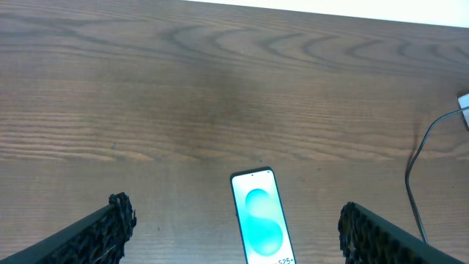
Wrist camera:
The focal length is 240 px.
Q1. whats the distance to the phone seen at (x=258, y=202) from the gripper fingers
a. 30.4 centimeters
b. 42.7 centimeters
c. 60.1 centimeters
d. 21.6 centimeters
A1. a

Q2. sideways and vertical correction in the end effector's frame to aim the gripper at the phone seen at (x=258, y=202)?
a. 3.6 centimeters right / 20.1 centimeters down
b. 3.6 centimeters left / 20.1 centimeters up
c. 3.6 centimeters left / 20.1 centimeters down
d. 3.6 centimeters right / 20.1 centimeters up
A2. a

